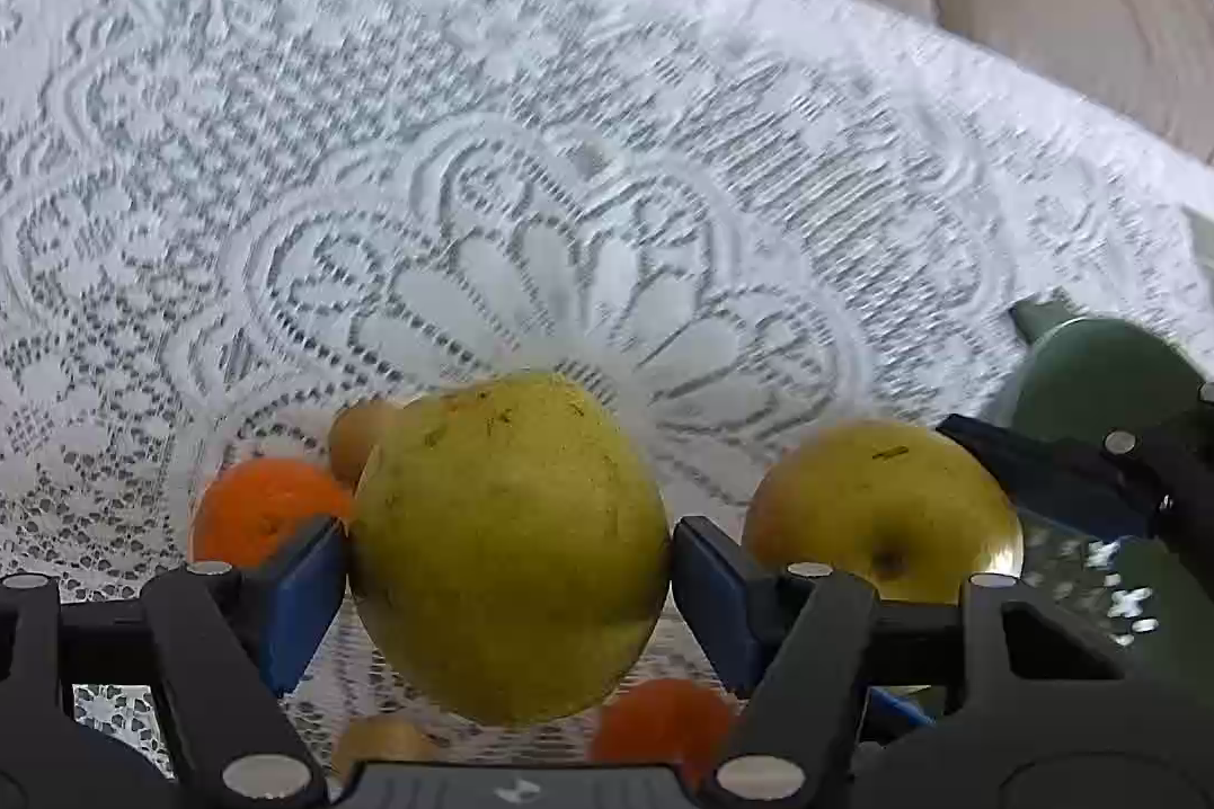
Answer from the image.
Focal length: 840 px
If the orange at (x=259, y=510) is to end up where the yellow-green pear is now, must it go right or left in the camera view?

Right.

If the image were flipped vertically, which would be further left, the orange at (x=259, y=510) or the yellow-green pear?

The orange.

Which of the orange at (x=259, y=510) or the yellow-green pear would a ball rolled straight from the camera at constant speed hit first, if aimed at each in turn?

The yellow-green pear.

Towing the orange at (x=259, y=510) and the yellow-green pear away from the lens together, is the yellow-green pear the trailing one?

Yes.

